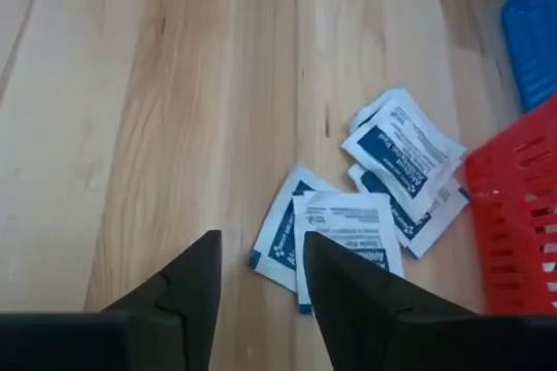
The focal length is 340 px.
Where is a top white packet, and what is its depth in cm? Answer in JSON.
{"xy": [399, 147], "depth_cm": 16.8}
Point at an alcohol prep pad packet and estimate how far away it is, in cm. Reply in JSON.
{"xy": [273, 251], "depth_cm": 13.5}
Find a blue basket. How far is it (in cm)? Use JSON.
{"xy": [530, 15], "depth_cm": 19.8}
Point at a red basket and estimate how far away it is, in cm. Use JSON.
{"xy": [514, 165], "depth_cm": 14.6}
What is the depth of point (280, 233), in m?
0.138
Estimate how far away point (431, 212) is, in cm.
16.3
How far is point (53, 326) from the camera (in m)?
0.035
